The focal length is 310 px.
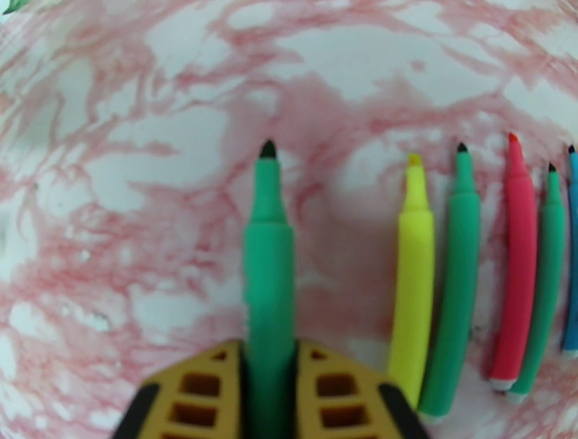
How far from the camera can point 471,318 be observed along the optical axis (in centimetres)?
9.5

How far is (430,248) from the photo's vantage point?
0.333 feet

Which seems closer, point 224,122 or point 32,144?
point 224,122

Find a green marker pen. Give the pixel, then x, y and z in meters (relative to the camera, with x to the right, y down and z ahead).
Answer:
(269, 245), at (-0.001, 0.010, 0.079)

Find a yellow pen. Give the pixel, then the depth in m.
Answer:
(414,289), 0.101 m

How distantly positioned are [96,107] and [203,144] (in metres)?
0.088

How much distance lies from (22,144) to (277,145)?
0.675 ft

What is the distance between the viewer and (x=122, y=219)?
0.451 ft

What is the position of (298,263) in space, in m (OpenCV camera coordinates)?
(0.010, 0.022, 0.121)

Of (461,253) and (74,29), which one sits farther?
(74,29)

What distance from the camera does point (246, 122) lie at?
13.9 centimetres

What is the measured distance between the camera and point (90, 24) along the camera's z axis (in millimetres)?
190

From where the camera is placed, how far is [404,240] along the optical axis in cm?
10.7

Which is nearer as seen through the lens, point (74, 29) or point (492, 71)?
point (492, 71)

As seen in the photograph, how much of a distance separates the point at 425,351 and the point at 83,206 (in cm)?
18.0

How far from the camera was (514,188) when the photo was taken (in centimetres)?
10.5

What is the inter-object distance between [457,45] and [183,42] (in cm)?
16.9

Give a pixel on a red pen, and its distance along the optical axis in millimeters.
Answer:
(518, 261), 96 millimeters

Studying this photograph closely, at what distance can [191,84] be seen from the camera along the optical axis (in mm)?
150

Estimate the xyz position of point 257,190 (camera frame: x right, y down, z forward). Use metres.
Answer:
(-0.004, -0.005, 0.086)
